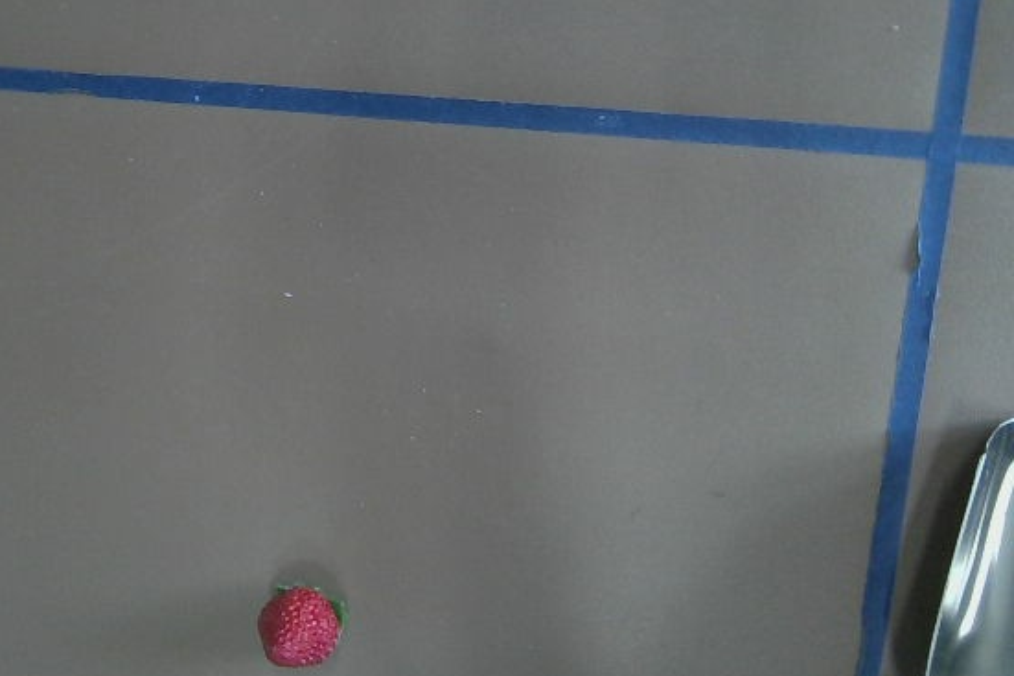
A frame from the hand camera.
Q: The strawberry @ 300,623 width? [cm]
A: 3.3 cm.
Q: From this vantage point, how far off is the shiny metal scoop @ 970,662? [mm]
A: 302 mm.
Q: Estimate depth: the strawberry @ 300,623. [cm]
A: 33.3 cm.
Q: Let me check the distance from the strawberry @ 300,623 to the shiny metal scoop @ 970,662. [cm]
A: 24.5 cm.
